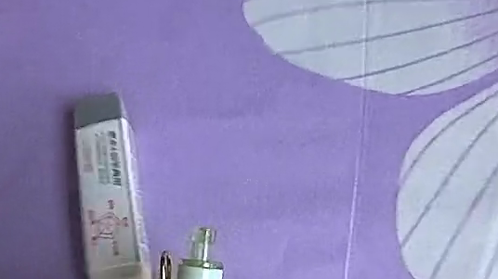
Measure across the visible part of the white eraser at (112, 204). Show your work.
Actual size: about 1.7 cm
Opposite edges: (80, 209), (140, 201)
Apparent size = sqrt((140 - 80)^2 + (209 - 201)^2) = 61 px
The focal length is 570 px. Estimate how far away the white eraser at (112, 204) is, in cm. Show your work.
Distance from the camera = focal length * actual size / apparent size = 570 * 1.7 / 61 = 15.9 cm
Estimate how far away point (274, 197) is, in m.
0.160
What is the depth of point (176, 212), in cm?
16.4
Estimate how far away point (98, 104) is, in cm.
17.4
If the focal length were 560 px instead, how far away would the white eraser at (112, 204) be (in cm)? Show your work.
Distance from the camera = focal length * actual size / apparent size = 560 * 1.7 / 61 = 15.6 cm
